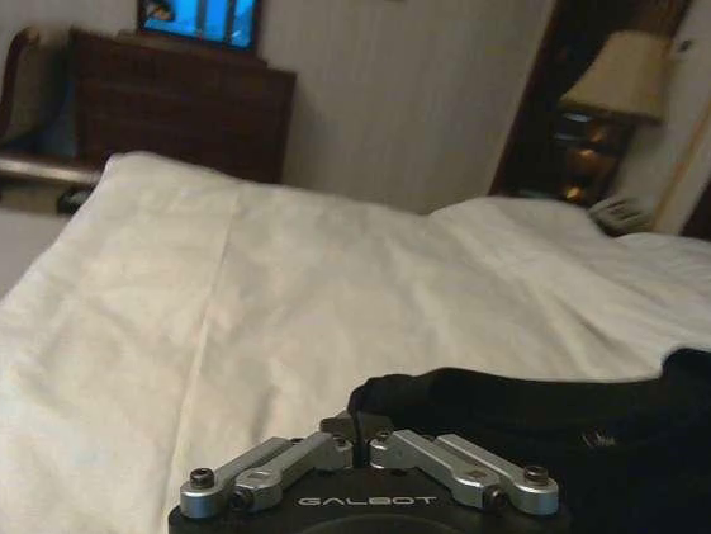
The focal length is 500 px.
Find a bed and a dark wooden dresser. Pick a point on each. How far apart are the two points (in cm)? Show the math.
Bed: at (172, 319), depth ≈ 73.6 cm
Dark wooden dresser: at (185, 107), depth ≈ 266.6 cm
Difference in the image plane ≈ 122.1 cm
Depth difference = 266.6 - 73.6 = 193.0 cm
Distance = √(difference in the image plane² + depth difference²) = √(122.1² + 193.0²) = 228.4 cm
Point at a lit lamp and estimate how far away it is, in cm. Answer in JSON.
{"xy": [621, 76], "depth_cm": 203.8}
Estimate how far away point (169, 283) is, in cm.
83.8
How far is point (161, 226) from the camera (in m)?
1.060
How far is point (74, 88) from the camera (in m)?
2.556
